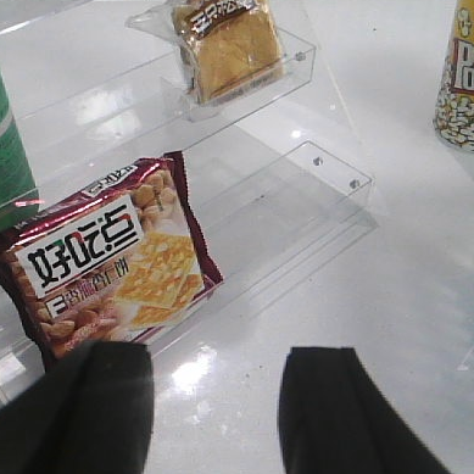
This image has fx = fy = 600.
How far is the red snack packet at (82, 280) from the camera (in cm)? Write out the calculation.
True span ≈ 13.6 cm
Endpoints: (20, 313), (195, 220)
Span in the image = √((195 - 20)² + (313 - 220)²) = 198 px
Depth = focal length × true span / span in the image = 600 × 13.6 / 198 = 41.2 cm
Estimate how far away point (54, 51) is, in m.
0.76
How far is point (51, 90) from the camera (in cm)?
70.3
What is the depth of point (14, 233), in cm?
35.9
